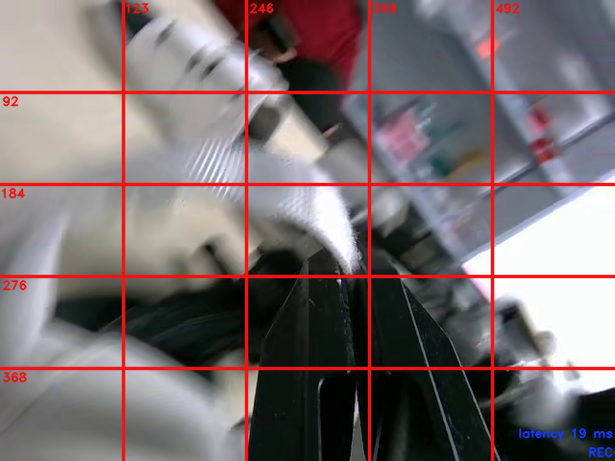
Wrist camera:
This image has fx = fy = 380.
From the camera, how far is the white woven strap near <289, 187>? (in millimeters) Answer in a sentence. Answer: It's roughly 76 millimeters from the lens.
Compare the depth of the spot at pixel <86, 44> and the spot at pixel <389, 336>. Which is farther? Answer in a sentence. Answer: The spot at pixel <86, 44> is farther.
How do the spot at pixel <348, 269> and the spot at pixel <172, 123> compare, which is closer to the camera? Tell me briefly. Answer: Looks like the spot at pixel <348, 269>.
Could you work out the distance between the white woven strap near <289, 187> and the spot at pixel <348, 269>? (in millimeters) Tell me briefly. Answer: 21 millimeters
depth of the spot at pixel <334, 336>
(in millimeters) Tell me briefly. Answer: About 62 millimeters from the camera.
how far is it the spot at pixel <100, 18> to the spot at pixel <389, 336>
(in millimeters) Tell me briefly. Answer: Looks like 357 millimeters.
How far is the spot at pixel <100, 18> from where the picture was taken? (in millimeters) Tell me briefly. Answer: Around 303 millimeters.
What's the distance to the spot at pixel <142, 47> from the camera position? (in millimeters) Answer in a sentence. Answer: It's about 292 millimeters away.
